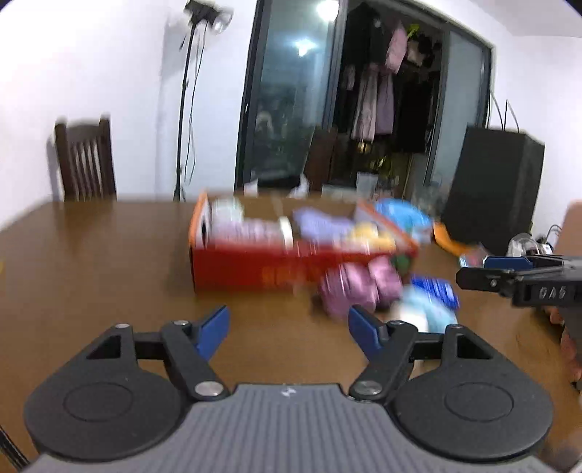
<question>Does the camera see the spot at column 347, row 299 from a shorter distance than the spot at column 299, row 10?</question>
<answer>Yes.</answer>
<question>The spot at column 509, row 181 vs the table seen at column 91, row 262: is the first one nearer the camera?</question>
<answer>No.</answer>
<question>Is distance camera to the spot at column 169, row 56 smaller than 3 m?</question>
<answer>Yes.</answer>
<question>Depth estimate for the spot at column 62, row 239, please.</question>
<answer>Roughly 0.386 m from the viewpoint.</answer>
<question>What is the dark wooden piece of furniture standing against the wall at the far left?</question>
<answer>A chair</answer>
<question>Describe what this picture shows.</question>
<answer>A black two-fingered gripper is in front of a wooden tabletop with a red-sided box of items and some crumpled coloured cloths on it, in a white-walled room with a chair, a mirror and a person partly visible at the right.</answer>
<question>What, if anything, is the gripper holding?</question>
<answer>The gripper is not holding anything.</answer>
